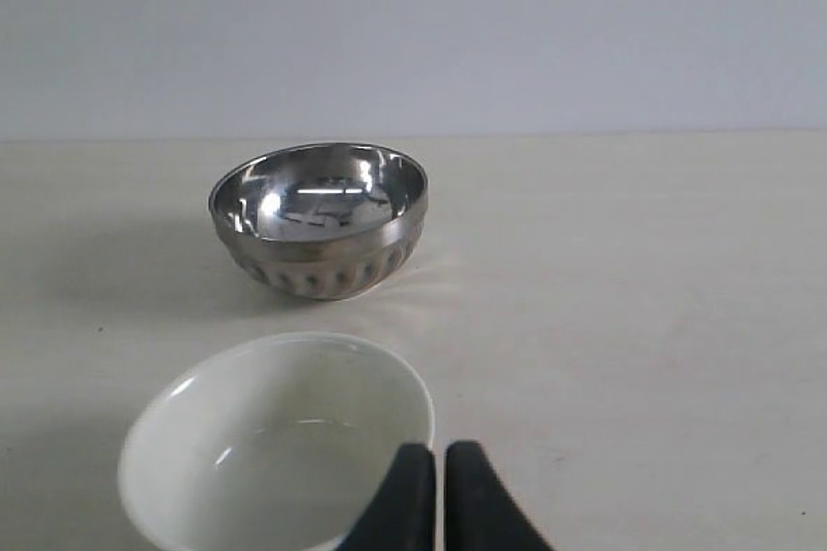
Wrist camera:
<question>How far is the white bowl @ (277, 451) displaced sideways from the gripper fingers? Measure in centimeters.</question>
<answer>Left 8.0 cm</answer>
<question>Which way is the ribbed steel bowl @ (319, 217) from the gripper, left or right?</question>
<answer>Left</answer>
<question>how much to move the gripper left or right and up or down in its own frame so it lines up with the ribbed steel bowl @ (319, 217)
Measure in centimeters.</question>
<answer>Left 8.1 cm, down 3.5 cm</answer>
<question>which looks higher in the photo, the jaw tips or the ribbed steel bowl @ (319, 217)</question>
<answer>The ribbed steel bowl @ (319, 217)</answer>
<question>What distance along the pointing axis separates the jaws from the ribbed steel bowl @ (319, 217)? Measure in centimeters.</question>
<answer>36.0 cm</answer>
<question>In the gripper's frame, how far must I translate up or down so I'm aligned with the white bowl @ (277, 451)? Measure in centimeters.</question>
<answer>Down 11.5 cm</answer>
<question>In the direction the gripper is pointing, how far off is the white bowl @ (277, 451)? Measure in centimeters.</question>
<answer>19.5 cm</answer>
